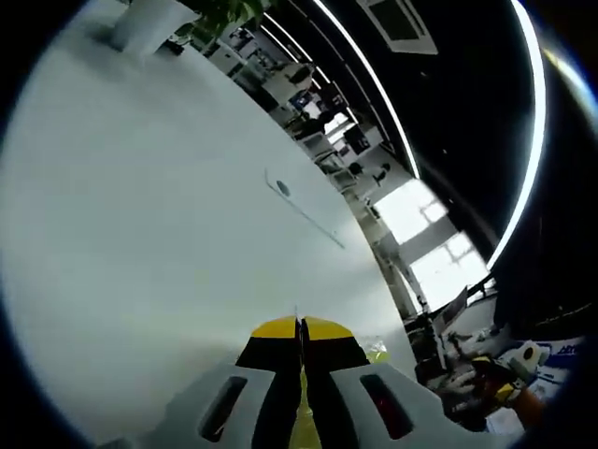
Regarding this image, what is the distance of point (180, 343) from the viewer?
0.294 ft

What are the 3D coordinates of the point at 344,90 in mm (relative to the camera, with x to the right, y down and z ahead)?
(1384, -4437, 5382)

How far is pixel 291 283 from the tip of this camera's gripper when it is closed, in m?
0.112

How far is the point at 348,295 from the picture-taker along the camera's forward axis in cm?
36.3

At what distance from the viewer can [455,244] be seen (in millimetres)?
3971

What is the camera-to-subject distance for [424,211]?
15.838 feet

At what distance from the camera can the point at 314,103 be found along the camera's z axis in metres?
2.873

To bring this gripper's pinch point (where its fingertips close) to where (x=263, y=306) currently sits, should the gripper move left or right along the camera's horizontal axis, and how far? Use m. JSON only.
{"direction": "left", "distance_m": 0.035}

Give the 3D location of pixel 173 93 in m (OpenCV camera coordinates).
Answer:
(-0.219, -0.222, 0.225)

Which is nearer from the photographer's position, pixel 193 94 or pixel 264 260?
pixel 264 260

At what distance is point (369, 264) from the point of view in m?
0.717

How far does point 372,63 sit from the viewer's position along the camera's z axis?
2791 mm

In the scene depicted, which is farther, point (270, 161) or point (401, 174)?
point (401, 174)

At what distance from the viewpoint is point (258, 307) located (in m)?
0.168

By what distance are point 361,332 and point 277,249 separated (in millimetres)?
224

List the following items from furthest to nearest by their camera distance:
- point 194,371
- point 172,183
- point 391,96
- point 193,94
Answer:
1. point 391,96
2. point 193,94
3. point 172,183
4. point 194,371

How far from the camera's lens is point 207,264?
14.9cm

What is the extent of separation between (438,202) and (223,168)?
597.6cm

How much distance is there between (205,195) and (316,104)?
336.2 centimetres

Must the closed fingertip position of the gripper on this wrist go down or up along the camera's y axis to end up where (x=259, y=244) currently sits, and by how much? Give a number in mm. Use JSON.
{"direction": "up", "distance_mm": 27}

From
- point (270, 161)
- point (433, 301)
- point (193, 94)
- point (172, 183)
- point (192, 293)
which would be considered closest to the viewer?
point (192, 293)

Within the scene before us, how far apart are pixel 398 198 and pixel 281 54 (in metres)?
5.621

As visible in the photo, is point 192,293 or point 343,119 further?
point 343,119

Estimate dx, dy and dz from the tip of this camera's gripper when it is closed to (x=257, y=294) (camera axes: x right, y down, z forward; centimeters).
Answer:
(-4.0, 1.6, 5.3)

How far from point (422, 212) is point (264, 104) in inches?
190.28

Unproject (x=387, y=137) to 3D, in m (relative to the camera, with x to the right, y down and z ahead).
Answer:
(2.868, -2.950, 5.814)

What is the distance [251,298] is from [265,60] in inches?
250.38
